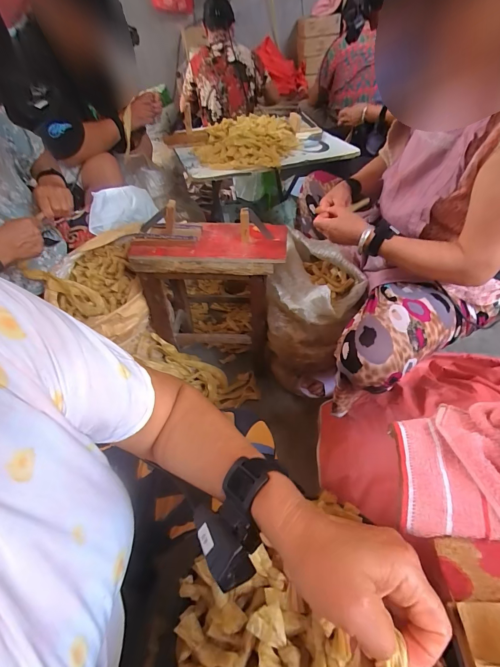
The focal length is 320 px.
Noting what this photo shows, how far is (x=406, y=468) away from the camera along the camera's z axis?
358 millimetres

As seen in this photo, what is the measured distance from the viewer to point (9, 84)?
0.489 meters

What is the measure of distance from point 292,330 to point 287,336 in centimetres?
2.2

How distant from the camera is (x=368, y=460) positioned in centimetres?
64.8

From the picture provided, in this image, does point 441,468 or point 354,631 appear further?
point 441,468

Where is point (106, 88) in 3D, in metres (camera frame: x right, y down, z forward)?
(-0.421, -0.718, 0.926)

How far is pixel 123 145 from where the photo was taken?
1.004 m

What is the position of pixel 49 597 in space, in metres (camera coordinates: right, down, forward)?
(-0.134, 0.177, 0.211)

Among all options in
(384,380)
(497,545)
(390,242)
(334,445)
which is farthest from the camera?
(334,445)

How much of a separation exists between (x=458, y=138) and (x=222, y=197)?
1.153 meters

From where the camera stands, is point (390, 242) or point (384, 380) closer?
point (384, 380)

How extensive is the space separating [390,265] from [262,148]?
22.77 inches

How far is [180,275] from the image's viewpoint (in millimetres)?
740

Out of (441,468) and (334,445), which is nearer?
(441,468)

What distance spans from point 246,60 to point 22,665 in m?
1.758

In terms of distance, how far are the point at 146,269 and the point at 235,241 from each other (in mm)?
221

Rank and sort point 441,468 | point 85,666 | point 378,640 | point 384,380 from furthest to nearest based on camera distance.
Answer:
point 384,380
point 441,468
point 85,666
point 378,640

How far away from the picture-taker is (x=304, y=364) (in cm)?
85.1

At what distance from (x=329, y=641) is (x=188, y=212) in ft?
4.033

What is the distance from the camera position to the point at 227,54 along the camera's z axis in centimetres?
127.6

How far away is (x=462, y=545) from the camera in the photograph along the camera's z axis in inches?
11.79

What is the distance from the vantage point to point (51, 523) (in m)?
0.220

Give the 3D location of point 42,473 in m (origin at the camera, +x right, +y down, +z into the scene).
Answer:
(-0.145, 0.098, 0.220)
